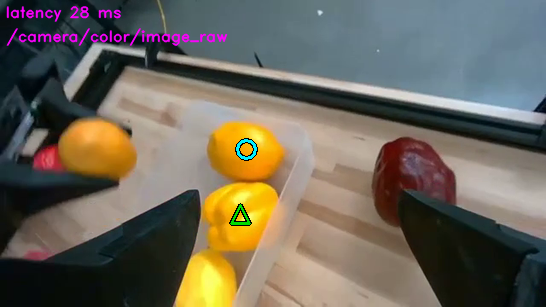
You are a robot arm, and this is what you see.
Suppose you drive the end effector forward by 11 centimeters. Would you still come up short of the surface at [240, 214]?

Yep

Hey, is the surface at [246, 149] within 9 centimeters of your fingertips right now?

Nope

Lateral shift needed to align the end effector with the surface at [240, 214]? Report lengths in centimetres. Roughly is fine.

5 centimeters to the left

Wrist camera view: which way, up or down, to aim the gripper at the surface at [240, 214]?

Down

